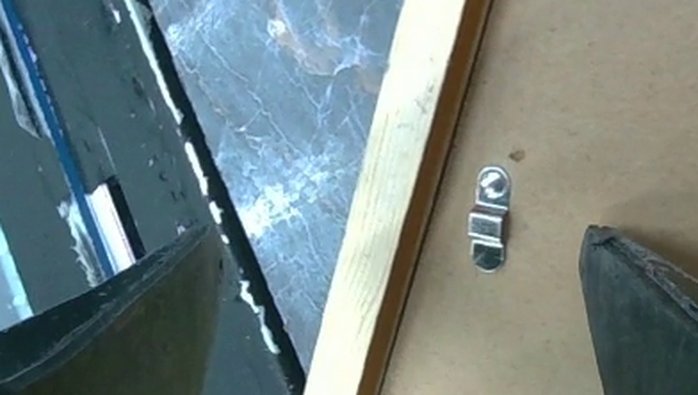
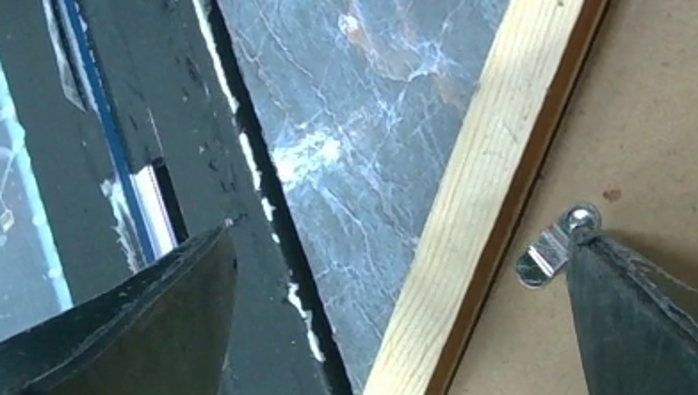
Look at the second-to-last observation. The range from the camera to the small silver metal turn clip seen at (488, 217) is 16.5 cm.
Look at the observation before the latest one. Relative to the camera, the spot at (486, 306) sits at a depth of 17.0 cm.
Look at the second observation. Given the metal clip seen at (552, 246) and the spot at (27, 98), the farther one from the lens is the spot at (27, 98).
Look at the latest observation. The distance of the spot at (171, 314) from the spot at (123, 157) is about 16.7 cm.
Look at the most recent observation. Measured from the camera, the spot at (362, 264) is 20.5 cm away.
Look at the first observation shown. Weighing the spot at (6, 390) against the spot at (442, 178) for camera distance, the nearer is the spot at (6, 390).
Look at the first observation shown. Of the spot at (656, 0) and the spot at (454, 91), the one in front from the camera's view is the spot at (656, 0).
